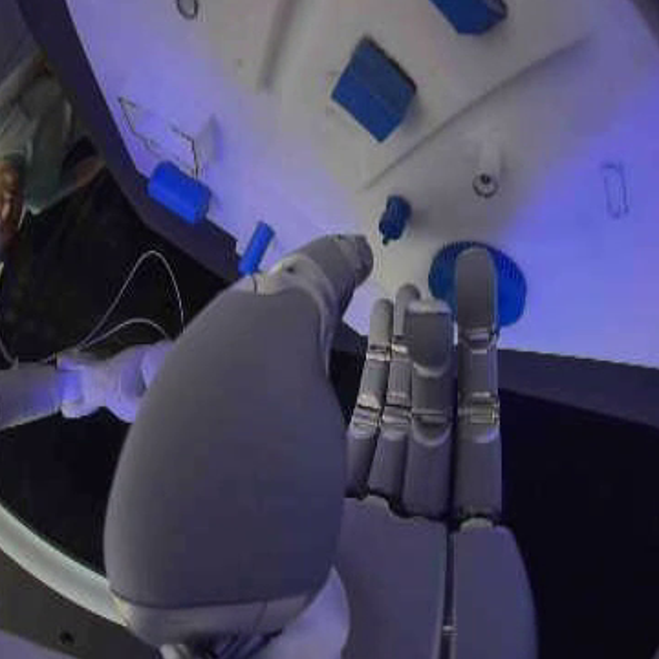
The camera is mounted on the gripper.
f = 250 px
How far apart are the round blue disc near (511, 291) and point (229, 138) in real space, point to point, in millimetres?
190 millimetres.
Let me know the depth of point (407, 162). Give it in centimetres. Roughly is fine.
11 centimetres.
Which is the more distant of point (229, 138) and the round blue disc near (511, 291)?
Point (229, 138).
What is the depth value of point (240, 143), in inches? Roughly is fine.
6 inches.
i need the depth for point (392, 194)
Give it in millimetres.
130 millimetres.
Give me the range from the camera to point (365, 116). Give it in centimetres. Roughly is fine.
7 centimetres.
